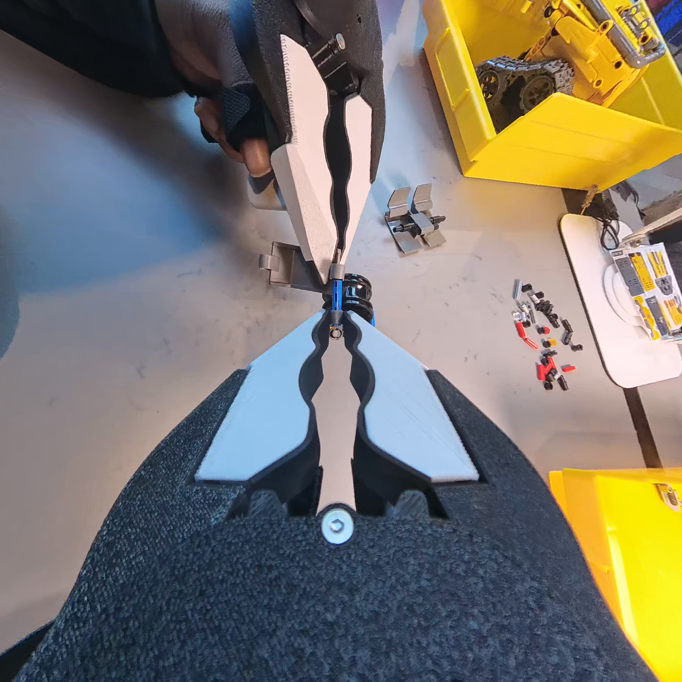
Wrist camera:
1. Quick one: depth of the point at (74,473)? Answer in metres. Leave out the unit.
0.154
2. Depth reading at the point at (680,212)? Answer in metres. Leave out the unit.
0.320
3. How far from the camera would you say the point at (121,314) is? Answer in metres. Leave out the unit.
0.178
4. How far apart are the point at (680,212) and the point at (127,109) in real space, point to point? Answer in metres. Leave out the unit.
0.547
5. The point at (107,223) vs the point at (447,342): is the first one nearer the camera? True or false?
True
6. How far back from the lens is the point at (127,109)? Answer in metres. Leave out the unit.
0.209
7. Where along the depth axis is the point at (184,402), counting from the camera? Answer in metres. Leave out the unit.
0.179
